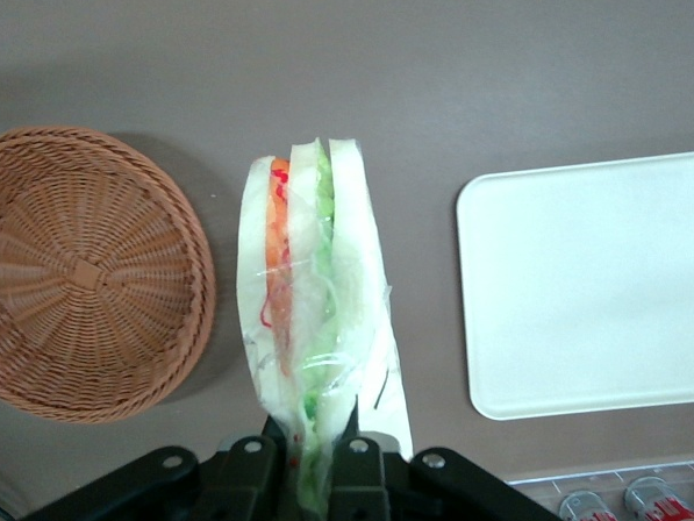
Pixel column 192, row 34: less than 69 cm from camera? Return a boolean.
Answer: true
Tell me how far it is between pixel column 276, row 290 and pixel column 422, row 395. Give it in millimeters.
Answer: approx. 400 mm
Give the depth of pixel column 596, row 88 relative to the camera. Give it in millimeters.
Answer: approx. 441 mm
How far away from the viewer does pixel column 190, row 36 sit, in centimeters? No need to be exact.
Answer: approx. 45 cm
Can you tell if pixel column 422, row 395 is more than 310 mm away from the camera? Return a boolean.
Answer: true
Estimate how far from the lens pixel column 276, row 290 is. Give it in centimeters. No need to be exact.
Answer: approx. 14 cm
